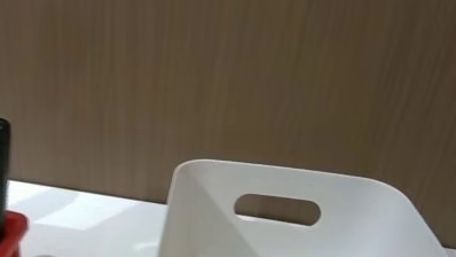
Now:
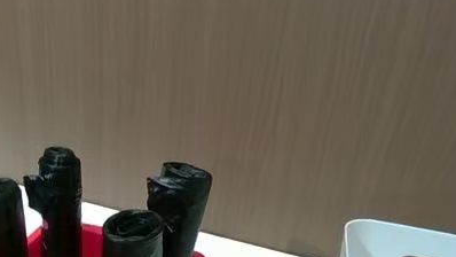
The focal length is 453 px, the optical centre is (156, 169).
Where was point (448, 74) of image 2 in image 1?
out of view
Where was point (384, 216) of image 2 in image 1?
[234, 153]
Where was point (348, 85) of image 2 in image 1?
[183, 12]
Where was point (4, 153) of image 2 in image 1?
out of view
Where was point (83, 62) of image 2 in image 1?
out of view
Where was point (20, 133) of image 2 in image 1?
out of view
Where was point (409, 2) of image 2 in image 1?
out of view
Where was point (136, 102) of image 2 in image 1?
out of view
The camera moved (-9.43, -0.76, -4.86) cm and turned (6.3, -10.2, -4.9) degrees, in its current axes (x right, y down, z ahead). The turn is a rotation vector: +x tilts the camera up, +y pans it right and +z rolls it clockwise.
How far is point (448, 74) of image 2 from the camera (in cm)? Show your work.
Same point in image 1: out of view, so can't triangulate
Depth by eye: about 45.5 cm
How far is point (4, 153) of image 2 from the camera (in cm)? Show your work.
Same point in image 1: out of view, so can't triangulate
Depth by eye: about 72.0 cm
